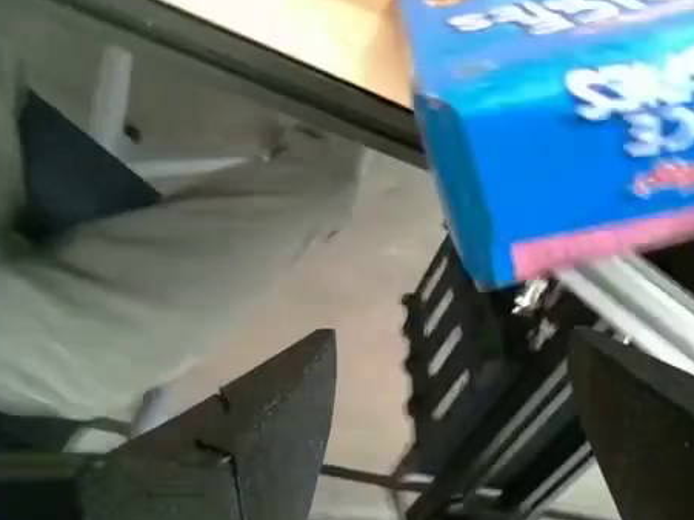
Give the depth of the spot at (294, 513) relative to the camera. [cm]
Answer: 8.1 cm
Identify whichever of the spot at (571, 105) and the spot at (133, 276) lies farther from the camera.
Answer: The spot at (133, 276)
Estimate depth: the spot at (299, 294). [cm]
Answer: 134.6 cm
I need the actual distance from the blue box at (648, 110) to the spot at (299, 294), not the on-screen one. [cm]
Answer: 129.6 cm
